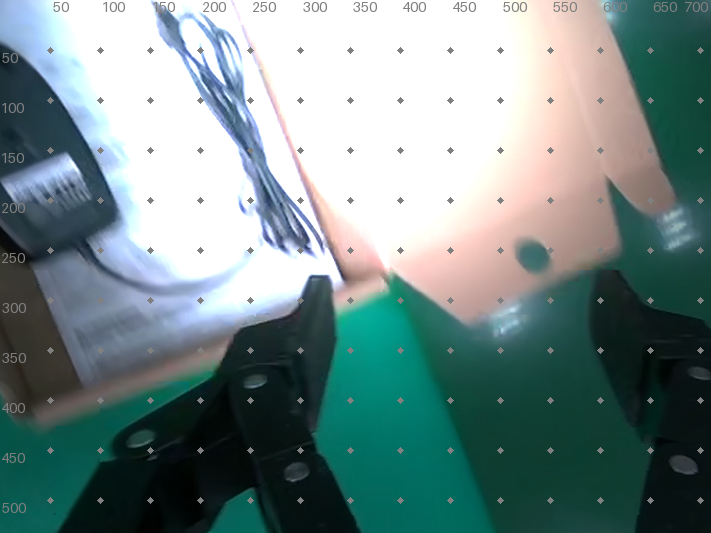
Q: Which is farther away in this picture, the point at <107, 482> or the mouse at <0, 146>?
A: The mouse at <0, 146>.
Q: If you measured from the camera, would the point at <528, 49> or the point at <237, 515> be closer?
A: The point at <237, 515>.
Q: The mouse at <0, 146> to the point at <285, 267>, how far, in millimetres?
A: 144mm.
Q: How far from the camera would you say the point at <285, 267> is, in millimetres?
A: 351mm.
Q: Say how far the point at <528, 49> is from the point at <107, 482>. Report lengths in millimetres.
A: 371mm.
